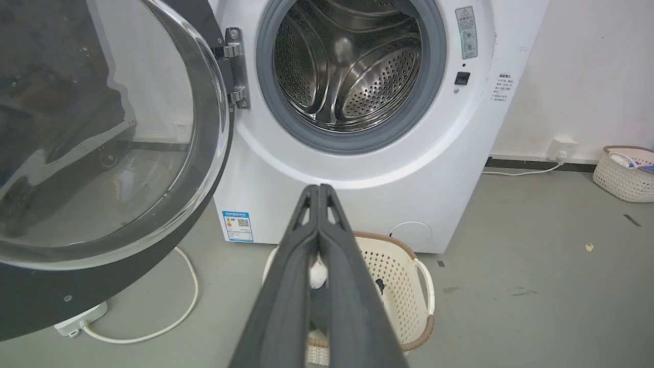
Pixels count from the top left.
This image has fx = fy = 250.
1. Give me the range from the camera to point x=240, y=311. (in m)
0.570
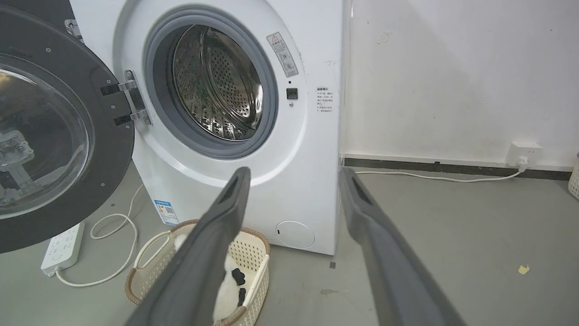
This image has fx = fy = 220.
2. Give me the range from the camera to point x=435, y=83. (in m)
0.826
